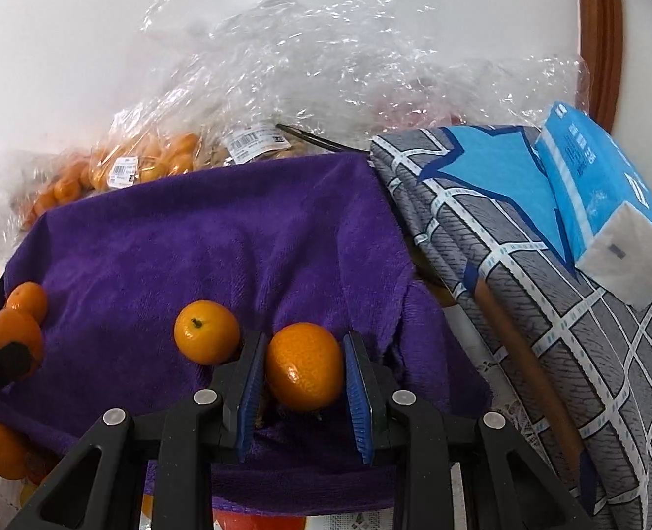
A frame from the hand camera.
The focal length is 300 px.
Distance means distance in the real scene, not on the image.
Q: Give me the direct distance from the point at 68,243 to the point at 451,41. A rough figure will do.
A: Somewhere around 48 cm.
Q: Give me the direct distance from the point at 492,352 to the point at 289,236. A rough figure will do.
A: Just about 13 cm.
Q: What's the distance to the point at 544,116 from the camera position? A rough figure will do.
A: Its depth is about 25 cm.
Q: Looking at this photo, is the point at 289,236 or the point at 492,352 farther from where the picture was taken?
A: The point at 289,236, I'd say.
Q: Any idea how far the point at 91,47 is from the point at 52,268? A rough figure will do.
A: Approximately 31 cm.
